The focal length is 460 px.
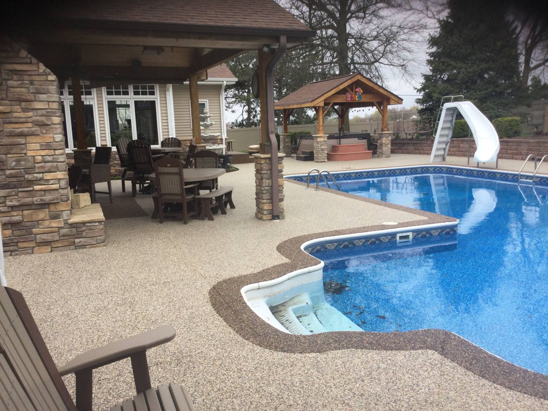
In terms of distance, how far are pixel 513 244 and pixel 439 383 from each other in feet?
16.8

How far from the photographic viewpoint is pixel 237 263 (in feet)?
17.2

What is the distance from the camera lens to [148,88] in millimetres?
15195

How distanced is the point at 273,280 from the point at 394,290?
5.34ft

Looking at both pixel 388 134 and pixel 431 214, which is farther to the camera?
pixel 388 134

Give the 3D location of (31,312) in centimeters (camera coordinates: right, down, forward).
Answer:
(-207, 91, 396)

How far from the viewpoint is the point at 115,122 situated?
1496cm

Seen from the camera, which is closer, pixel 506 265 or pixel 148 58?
pixel 506 265

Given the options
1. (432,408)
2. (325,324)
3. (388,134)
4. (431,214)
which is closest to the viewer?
(432,408)

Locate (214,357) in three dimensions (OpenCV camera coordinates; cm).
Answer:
(-40, 102, 313)

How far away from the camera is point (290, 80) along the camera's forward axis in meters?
25.3

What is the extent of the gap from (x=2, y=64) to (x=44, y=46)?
10.7ft

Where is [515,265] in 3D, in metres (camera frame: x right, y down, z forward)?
(3.19, 0.79, 6.13)

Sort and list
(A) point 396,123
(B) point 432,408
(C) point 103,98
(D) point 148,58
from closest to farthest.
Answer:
(B) point 432,408, (D) point 148,58, (C) point 103,98, (A) point 396,123

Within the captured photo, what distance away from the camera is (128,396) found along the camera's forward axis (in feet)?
8.66

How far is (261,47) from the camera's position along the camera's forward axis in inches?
273

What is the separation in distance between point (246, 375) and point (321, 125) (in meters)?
15.8

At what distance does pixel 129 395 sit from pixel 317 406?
107cm

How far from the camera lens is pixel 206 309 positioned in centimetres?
397

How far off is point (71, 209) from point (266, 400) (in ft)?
15.5

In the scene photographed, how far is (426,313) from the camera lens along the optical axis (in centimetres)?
483

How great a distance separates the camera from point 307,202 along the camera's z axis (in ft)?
30.0

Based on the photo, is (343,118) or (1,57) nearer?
(1,57)
